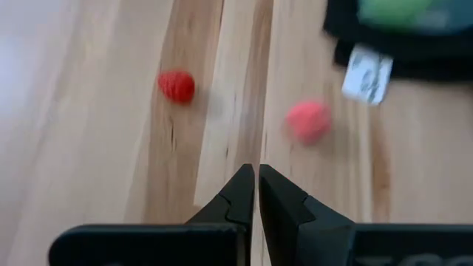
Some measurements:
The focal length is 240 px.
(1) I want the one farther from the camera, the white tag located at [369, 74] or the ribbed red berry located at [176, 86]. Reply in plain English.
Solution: Of the white tag located at [369, 74] and the ribbed red berry located at [176, 86], the more distant from the viewpoint is the white tag.
